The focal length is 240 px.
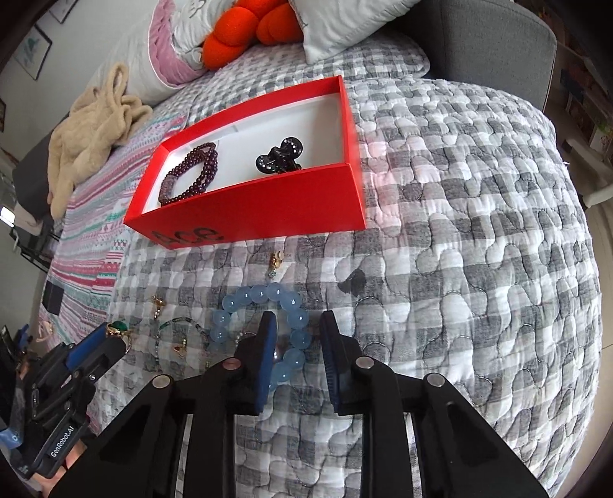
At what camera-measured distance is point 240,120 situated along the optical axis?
0.533 feet

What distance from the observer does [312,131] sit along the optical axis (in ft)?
0.441

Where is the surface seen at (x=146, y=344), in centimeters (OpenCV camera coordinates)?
(-13.5, 7.5, 16.5)

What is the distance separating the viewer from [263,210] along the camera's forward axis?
0.427ft

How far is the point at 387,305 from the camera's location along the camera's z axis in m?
0.119

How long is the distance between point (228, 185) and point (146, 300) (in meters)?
0.136

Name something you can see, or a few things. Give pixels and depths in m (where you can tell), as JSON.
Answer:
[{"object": "blue bead bracelet", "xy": [264, 307]}, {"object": "black hair clip", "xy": [280, 157], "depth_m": 0.111}]

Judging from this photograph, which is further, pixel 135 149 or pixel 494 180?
pixel 135 149

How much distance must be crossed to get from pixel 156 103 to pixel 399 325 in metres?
0.995

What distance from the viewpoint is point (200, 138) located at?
0.177 meters

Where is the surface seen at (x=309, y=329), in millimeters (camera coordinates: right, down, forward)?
(6, 40, 129)

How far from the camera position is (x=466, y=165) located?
13.0 cm

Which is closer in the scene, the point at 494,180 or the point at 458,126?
the point at 494,180

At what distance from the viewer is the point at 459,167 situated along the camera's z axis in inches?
5.14

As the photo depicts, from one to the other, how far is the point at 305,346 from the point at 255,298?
45 mm

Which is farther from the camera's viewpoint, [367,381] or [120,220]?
[120,220]

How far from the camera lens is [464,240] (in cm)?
11.4

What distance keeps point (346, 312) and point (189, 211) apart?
111 millimetres
